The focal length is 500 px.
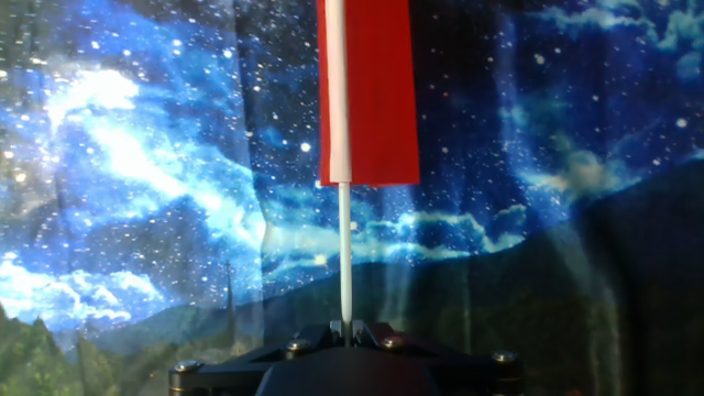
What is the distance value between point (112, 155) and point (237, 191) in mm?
130

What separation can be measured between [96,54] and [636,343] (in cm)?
59.1

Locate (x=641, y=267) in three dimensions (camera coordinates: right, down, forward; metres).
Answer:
(0.269, 0.070, 0.468)

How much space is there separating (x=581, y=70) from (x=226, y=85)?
0.33m

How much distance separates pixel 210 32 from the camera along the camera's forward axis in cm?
48.0

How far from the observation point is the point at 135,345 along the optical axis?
515mm

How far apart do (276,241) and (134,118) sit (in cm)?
18.6

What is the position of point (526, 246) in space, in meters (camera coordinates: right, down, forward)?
(0.163, 0.051, 0.475)

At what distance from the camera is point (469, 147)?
1.546 ft

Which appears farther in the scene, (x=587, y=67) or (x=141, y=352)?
(x=141, y=352)

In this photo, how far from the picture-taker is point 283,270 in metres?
0.49

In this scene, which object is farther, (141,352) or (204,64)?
(141,352)

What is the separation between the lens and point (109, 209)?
19.87 inches

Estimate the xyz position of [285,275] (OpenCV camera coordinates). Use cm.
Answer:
(-7.0, 8.2, 49.6)

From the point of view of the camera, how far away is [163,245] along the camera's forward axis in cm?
50.4

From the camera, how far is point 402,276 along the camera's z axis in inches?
19.14

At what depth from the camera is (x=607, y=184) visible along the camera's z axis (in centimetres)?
46.5

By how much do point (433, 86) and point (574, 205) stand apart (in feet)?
0.57

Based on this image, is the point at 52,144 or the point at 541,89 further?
the point at 52,144

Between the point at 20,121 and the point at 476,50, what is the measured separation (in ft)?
1.50

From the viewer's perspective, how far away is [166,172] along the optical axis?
0.50 meters
